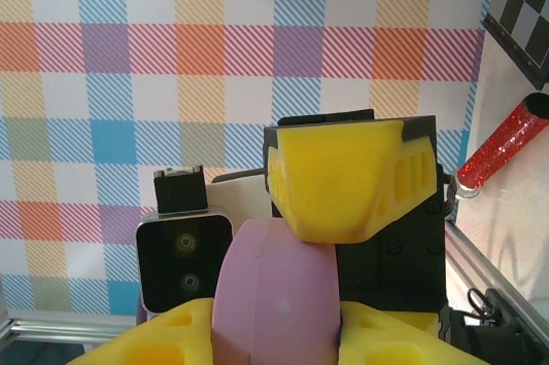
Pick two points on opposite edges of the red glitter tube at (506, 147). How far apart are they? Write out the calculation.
Real size ~ 3.9 cm
Opposite edges: (493, 133), (514, 155)
Size in the image = sqrt((514 - 493)**2 + (155 - 133)**2) = 30 px
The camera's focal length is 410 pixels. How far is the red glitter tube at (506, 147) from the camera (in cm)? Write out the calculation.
Depth = focal length * real size / size in the image = 410 * 3.9 / 30 = 53.3 cm
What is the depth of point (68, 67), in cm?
74.9
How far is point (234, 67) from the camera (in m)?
0.729
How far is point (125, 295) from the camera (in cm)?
88.0
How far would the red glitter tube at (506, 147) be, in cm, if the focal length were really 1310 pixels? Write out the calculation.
Depth = focal length * real size / size in the image = 1310 * 3.9 / 30 = 170.3 cm
